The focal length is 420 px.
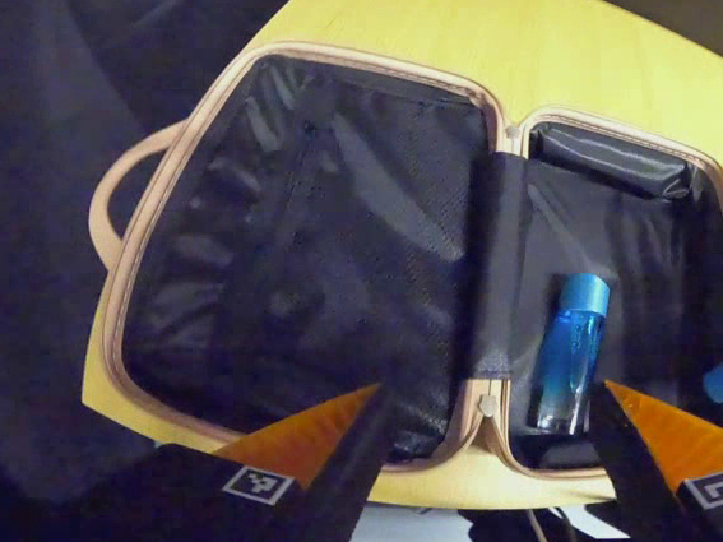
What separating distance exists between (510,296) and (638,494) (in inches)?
7.51

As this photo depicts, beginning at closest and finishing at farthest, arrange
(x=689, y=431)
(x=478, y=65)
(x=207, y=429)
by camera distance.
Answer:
(x=689, y=431) → (x=207, y=429) → (x=478, y=65)

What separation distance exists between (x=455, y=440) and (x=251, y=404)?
5.25 inches

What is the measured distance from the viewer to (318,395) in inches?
10.33

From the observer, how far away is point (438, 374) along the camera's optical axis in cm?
26.1

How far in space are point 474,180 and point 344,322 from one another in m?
0.148

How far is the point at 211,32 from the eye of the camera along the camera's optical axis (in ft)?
1.770

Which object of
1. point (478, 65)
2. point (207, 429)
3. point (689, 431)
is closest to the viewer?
point (689, 431)

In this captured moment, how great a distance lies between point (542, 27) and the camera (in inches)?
16.23

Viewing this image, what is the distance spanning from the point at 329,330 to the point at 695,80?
0.612m

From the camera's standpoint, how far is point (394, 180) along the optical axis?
29.8cm

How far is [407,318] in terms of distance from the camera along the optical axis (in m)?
0.274

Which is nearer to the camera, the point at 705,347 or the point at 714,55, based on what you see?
the point at 705,347

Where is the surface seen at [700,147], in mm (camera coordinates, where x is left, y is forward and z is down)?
(-401, 352, -164)

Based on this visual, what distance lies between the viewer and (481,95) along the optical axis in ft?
0.957

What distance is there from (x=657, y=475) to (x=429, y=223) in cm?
23.9

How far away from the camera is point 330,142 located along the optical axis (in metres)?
0.311

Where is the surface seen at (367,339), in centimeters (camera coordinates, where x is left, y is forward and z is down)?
(-0.2, 27.2, 5.1)

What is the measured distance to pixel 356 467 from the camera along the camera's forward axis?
0.106m

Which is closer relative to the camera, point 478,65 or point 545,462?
point 545,462

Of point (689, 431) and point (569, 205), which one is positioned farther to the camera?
point (569, 205)

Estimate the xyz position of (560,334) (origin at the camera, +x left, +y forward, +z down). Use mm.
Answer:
(-147, 287, 60)

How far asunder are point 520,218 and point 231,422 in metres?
0.259
